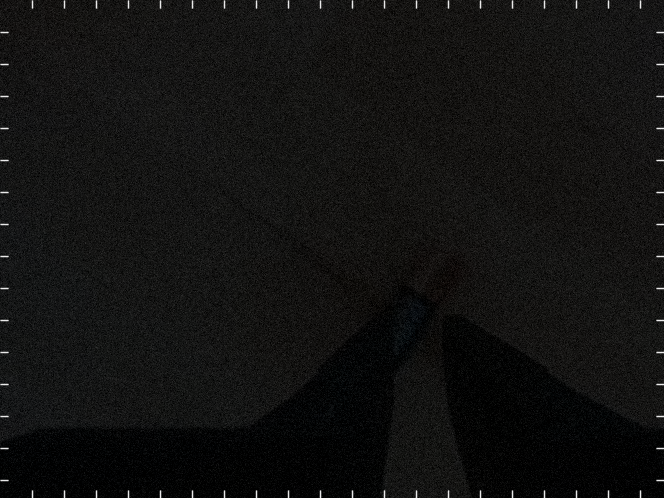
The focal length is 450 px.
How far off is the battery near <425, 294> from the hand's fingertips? 2.8 centimeters away.
